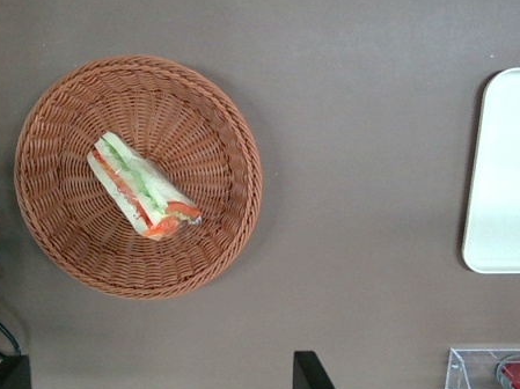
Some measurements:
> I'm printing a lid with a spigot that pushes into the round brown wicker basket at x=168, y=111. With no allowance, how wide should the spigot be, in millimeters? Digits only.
273
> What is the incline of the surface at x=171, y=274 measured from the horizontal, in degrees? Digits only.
54
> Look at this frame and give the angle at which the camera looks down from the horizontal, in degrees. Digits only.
76
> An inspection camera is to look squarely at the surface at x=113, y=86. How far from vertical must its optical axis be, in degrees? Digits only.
54
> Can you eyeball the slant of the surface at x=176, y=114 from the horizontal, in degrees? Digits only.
6
